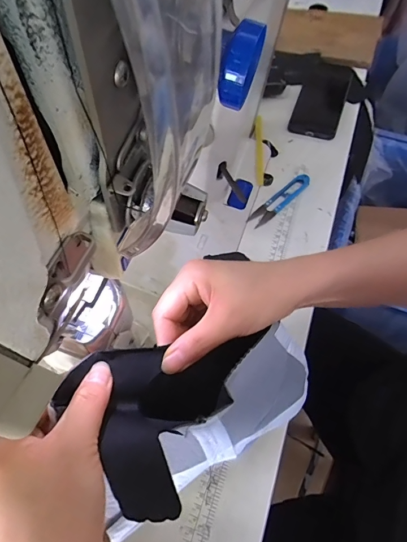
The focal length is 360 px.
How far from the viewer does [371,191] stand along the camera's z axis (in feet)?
2.93

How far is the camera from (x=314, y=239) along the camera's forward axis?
49.0 centimetres

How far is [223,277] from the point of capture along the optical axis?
10.22 inches

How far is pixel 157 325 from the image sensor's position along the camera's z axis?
264mm

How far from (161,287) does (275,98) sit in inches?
15.77

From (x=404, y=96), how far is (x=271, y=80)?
60.0cm

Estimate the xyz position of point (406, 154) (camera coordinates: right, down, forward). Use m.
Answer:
(0.456, -0.263, 0.796)

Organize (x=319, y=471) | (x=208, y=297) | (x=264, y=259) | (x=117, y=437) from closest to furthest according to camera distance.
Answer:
(x=117, y=437), (x=208, y=297), (x=264, y=259), (x=319, y=471)

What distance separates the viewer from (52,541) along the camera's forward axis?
16.5 centimetres

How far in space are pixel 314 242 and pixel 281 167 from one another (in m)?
0.14

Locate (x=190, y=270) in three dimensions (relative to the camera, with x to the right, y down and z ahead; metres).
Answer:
(-0.010, 0.000, 0.265)

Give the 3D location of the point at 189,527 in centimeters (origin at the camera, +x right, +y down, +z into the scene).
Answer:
(-1.3, 24.4, 35.1)

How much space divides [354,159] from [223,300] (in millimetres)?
436

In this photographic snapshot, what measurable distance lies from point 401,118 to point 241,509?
1.08 metres

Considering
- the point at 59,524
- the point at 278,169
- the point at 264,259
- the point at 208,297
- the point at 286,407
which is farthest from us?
the point at 278,169

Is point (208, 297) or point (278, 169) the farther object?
point (278, 169)

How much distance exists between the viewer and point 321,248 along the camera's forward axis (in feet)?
1.60

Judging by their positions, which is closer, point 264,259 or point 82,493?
point 82,493

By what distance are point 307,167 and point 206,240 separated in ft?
0.67

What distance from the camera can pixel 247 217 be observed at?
0.51 meters

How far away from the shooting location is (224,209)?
20.17 inches

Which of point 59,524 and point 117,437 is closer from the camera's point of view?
point 59,524

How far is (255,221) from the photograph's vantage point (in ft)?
1.68
